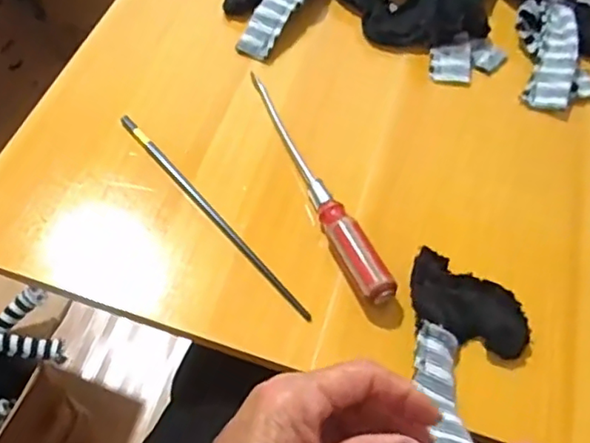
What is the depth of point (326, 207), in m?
0.456
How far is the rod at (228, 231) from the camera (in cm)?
46.5
